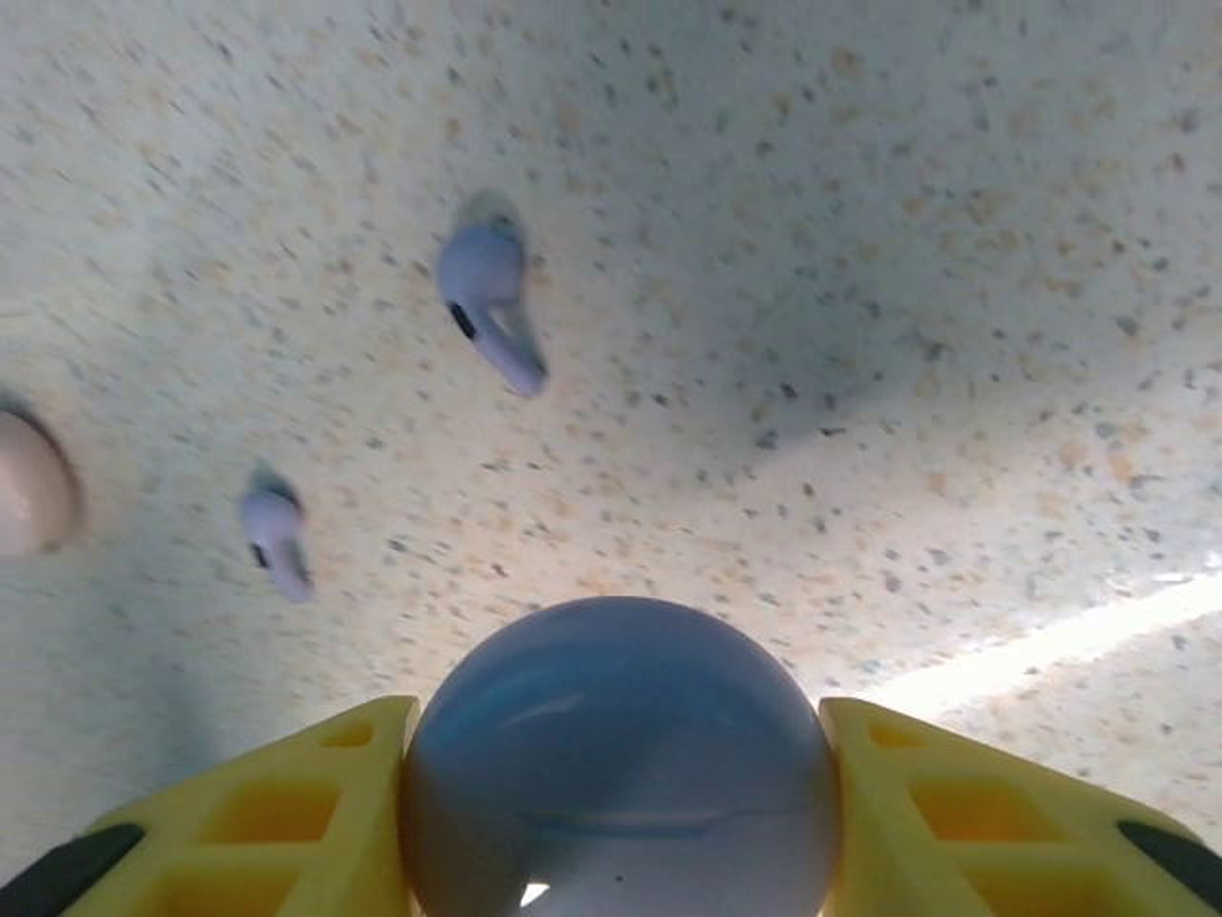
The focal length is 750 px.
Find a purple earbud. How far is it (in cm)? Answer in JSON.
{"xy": [482, 266], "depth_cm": 13.7}
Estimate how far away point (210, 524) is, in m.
0.214
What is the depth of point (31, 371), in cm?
22.5
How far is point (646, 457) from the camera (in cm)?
14.7
